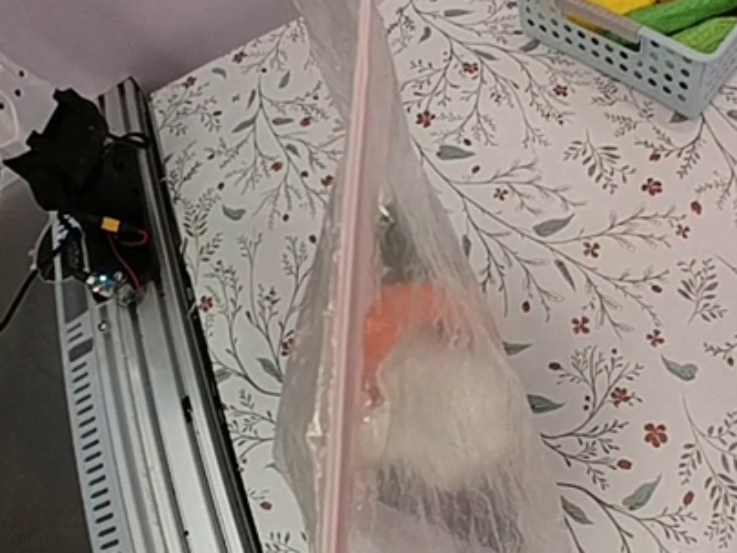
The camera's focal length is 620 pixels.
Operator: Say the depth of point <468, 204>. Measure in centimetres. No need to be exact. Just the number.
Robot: 49
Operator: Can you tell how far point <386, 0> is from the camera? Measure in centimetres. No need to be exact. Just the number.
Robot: 65
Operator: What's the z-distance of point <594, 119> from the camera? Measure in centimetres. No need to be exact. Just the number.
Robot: 51
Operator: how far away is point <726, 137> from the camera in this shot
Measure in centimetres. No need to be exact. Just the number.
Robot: 46
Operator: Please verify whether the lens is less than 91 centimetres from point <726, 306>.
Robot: Yes.
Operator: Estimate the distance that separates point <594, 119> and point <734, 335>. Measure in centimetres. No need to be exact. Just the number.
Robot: 22
